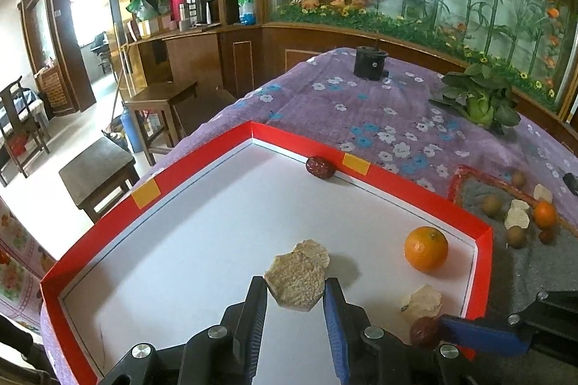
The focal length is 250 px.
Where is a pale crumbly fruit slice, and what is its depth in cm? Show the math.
Location: (294, 284)
Endpoints: (271, 265), (319, 298)
Size in pixels = sqrt((319 - 271)^2 + (298 - 265)^2) = 58 px
Physical size ≈ 2.7 cm
Distance from the camera = focal length * physical size / size in pixels = 250 * 2.7 / 58 = 11.6 cm
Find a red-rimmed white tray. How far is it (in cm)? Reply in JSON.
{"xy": [161, 191], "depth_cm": 20.4}
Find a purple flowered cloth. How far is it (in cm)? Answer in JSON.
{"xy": [338, 105], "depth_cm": 34.8}
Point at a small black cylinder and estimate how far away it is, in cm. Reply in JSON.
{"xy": [369, 63], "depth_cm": 41.1}
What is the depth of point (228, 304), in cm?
15.3
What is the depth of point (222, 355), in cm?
7.2
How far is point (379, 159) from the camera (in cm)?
26.8
